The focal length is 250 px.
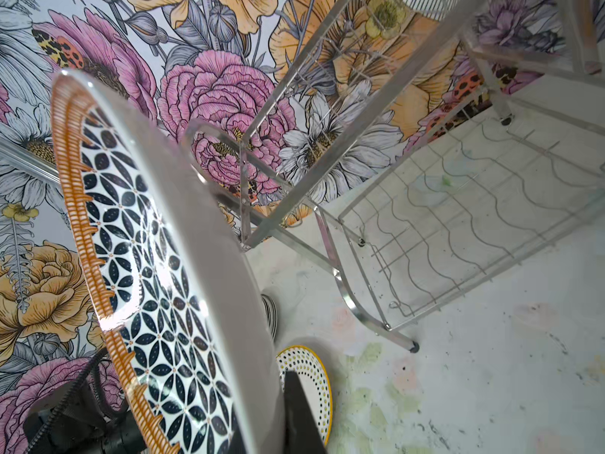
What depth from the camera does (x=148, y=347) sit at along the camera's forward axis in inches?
6.82

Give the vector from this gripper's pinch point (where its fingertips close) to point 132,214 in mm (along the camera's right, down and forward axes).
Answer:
(-98, -63, 61)

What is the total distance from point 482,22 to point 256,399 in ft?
1.923

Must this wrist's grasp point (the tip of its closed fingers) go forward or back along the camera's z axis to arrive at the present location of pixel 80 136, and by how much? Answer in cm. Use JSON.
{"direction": "forward", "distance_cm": 2.9}

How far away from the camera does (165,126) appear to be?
60.6cm

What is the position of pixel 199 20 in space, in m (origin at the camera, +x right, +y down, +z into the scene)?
(-0.184, -0.341, 0.450)

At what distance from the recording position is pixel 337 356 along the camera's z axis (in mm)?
487

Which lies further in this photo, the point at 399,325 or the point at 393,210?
the point at 393,210

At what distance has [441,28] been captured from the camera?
16.4 cm

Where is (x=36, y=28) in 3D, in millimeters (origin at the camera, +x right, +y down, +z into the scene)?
(-524, -366, 464)

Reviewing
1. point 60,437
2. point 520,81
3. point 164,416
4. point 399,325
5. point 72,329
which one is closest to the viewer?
point 164,416

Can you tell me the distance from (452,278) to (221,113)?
1.789 feet

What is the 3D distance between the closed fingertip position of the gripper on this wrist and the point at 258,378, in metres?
0.037

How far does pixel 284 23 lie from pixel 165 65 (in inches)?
10.03

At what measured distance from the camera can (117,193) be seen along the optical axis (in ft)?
0.476

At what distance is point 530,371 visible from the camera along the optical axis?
1.020ft

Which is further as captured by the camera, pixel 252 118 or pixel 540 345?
pixel 252 118

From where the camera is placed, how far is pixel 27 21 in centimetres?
45.4

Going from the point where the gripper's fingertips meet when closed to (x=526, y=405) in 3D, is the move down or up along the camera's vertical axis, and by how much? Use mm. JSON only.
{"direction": "down", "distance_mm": 128}

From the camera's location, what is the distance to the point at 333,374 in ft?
1.559

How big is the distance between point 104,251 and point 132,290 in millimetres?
33

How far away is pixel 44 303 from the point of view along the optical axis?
599 millimetres

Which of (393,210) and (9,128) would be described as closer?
(393,210)

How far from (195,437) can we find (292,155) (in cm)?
57.7

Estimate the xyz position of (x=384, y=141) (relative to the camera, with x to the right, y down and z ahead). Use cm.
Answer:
(18.0, -17.6, 60.6)

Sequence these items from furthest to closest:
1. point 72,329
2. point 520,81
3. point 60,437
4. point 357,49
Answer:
point 72,329 → point 520,81 → point 357,49 → point 60,437

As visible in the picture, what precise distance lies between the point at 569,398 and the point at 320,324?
36.0 centimetres
